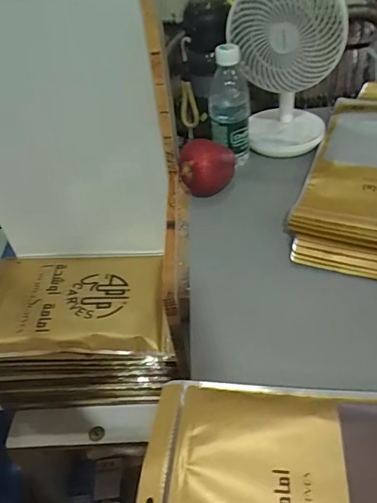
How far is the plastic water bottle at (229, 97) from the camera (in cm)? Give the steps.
Edges: (237, 45), (237, 164)
True size ≈ 17.8 cm
Apparent size = 164 - 45 = 119 px
Focal length ≈ 420 px
Depth = focal length · true size / apparent size = 420 · 17.8 / 119 = 62.8 cm
